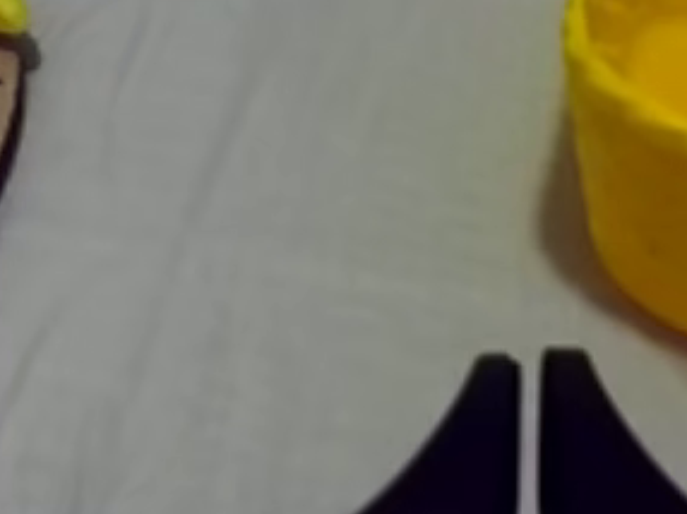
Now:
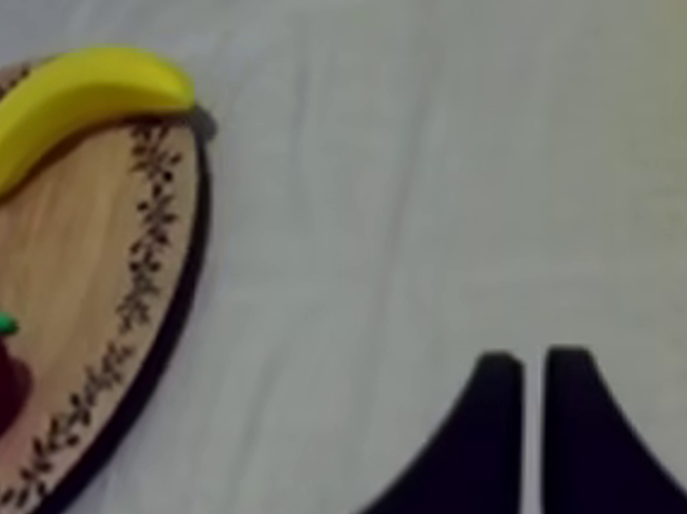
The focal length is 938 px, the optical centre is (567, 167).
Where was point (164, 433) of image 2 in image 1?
out of view
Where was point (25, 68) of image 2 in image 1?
out of view
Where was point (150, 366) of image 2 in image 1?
out of view
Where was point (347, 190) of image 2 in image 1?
[158, 155]
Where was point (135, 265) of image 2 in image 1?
out of view
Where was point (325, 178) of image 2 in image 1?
[139, 138]
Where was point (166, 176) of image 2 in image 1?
out of view
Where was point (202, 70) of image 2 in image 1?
out of view
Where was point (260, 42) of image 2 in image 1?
out of view
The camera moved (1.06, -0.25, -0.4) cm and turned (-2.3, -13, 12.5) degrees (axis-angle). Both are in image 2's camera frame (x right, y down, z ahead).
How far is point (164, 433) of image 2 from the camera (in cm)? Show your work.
Match in image 1: out of view, so can't triangulate
Depth ≈ 29.9 cm
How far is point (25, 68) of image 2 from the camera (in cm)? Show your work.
Match in image 1: out of view, so can't triangulate
Depth ≈ 45.5 cm
